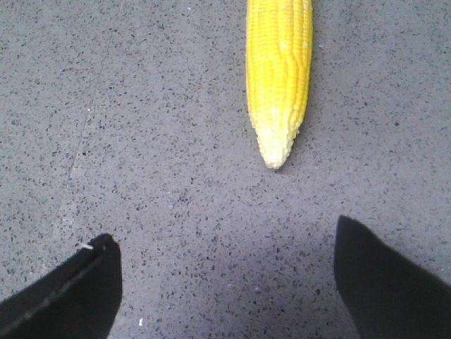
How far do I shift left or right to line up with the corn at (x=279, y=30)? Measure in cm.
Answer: right 3.5
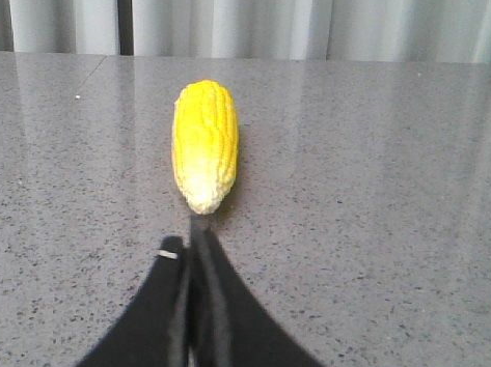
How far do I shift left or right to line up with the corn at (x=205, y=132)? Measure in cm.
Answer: right 1.0
